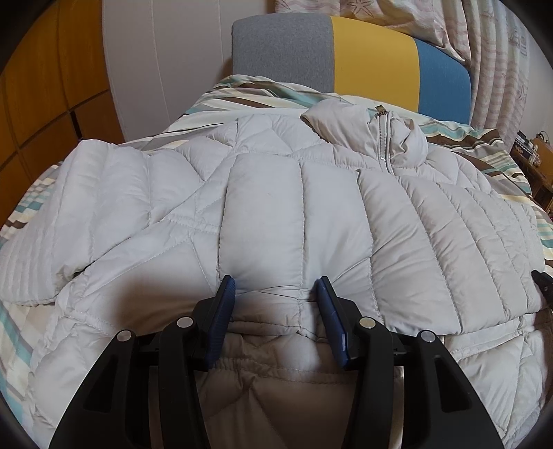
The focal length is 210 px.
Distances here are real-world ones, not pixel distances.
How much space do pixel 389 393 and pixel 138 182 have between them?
18.7 cm

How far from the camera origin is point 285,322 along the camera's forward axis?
0.296ft

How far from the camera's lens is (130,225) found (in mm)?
113

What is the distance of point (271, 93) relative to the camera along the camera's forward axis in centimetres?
59.4

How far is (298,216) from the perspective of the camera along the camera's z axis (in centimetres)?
13.0

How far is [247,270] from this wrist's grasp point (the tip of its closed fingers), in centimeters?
3.3

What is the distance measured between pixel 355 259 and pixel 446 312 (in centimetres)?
6.5

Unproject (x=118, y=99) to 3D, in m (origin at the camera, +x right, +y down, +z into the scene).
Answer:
(-1.093, -0.900, 0.940)

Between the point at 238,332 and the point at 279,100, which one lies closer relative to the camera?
the point at 238,332

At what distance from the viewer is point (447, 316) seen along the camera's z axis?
3.31 inches

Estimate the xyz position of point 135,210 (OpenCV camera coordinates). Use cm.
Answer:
(-9.5, -1.4, 12.0)

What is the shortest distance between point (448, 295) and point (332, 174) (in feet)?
0.411

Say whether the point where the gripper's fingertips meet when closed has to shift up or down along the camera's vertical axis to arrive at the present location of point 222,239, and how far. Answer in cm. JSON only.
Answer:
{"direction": "up", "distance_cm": 3.0}

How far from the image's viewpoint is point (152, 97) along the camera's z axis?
972 millimetres

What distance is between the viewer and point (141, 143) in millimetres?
293

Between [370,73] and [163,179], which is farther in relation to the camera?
[370,73]

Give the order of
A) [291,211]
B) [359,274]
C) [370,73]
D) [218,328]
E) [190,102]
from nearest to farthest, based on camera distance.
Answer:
[218,328] → [359,274] → [291,211] → [370,73] → [190,102]

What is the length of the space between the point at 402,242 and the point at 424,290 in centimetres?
3.7

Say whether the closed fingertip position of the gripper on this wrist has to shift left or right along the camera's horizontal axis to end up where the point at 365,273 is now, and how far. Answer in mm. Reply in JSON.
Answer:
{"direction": "right", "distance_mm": 48}

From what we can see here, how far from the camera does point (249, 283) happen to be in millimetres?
103

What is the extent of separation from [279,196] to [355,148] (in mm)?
114

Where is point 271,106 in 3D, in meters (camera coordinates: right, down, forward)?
(-0.017, -0.318, 0.477)

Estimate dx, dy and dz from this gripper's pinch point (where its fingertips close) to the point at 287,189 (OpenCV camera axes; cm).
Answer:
(0.7, -6.4, 1.5)

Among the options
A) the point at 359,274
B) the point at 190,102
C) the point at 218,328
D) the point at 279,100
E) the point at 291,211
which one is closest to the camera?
the point at 218,328

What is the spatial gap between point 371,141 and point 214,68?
3.664 feet

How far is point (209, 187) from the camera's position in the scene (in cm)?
14.6

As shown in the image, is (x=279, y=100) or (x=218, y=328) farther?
(x=279, y=100)
